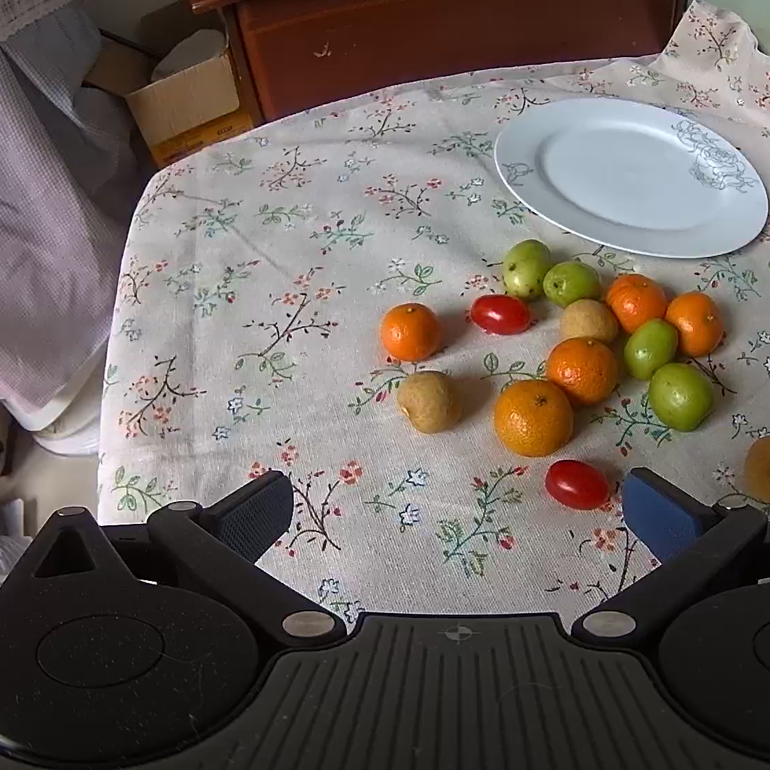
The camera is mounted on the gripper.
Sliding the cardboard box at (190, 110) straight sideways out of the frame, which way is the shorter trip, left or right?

left

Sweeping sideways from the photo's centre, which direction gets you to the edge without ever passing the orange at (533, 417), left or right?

left

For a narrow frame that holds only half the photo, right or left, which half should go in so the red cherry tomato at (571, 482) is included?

right

